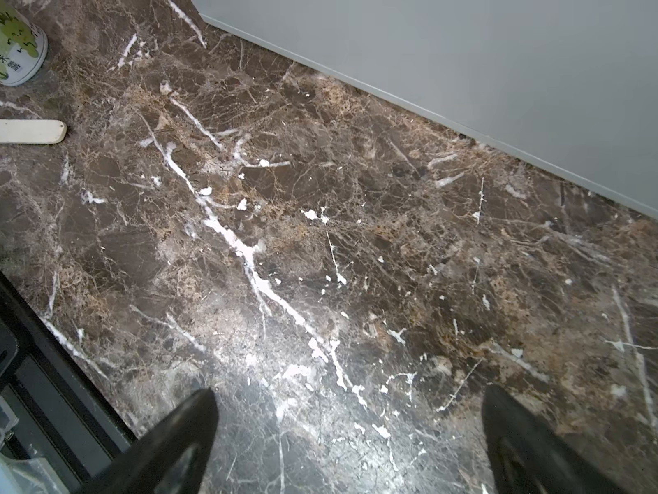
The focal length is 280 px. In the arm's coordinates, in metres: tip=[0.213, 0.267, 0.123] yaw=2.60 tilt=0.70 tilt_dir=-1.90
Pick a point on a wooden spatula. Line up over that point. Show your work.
Wooden spatula: at (51, 134)
Where the gripper would land: (372, 351)
Error right in the picture ≈ -0.326 m
Error up in the picture ≈ 0.193 m
Picture right, in the arm's axes = (cos(yaw), sin(yaw)) = (cos(2.60), sin(2.60)) = (-0.857, 0.516)
Picture up, in the arm's axes = (-sin(yaw), cos(yaw)) = (-0.516, -0.857)
Move = error right × picture right + error up × picture up = -0.326 × (-0.857, 0.516) + 0.193 × (-0.516, -0.857) = (0.180, -0.334) m
Target = tip + move = (0.213, 0.267) + (0.180, -0.334) = (0.393, -0.067) m
Distance to move = √(0.180² + (-0.334)²) = 0.379 m
Already lined up (within 0.02 m)? 0.379 ≥ 0.02, so no
